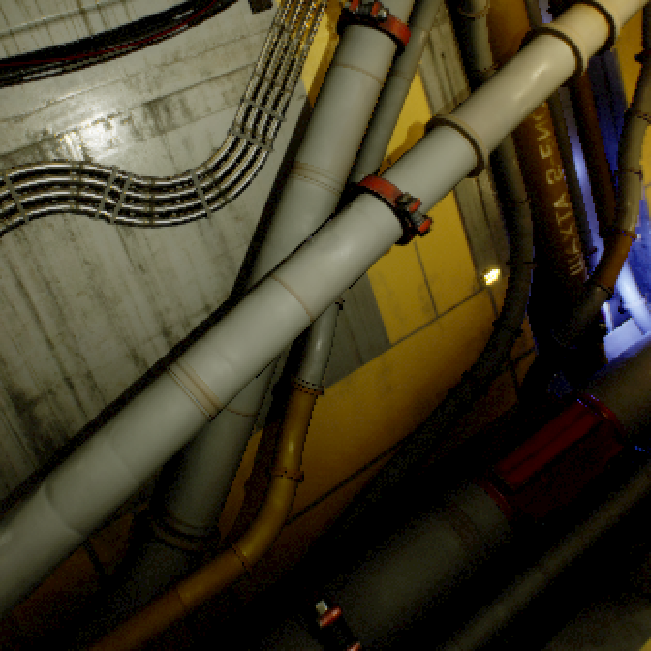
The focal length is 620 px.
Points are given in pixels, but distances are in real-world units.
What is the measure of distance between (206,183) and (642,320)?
623 centimetres

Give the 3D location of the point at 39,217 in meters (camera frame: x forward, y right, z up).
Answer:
(4.64, -2.24, 0.85)

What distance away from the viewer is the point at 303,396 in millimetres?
5472

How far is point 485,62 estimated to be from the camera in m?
6.17

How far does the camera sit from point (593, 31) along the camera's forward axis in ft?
18.1

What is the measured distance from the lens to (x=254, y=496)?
6336mm

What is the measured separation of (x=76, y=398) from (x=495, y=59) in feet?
17.5

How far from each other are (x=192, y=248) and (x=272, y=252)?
79 cm

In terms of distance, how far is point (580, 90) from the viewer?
291 inches

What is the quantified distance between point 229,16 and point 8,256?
8.95 feet

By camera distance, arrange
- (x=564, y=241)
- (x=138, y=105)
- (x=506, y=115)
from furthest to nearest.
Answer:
(x=564, y=241) > (x=506, y=115) > (x=138, y=105)

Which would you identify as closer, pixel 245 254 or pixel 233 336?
pixel 233 336

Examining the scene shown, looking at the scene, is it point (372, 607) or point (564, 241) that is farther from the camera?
point (564, 241)

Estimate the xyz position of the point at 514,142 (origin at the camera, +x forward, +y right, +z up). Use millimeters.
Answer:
(6809, 2095, 2063)

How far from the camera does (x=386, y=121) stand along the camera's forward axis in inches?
220

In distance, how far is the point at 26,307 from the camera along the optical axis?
15.8 ft

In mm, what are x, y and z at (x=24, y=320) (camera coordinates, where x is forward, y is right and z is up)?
(4837, -2398, 54)

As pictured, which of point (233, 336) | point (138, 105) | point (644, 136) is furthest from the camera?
point (644, 136)

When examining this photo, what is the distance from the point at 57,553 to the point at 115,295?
1939 millimetres

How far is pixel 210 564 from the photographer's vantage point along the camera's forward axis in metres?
5.09

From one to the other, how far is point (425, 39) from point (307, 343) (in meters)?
3.06

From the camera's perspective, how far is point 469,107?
519 cm

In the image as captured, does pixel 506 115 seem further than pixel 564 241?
No
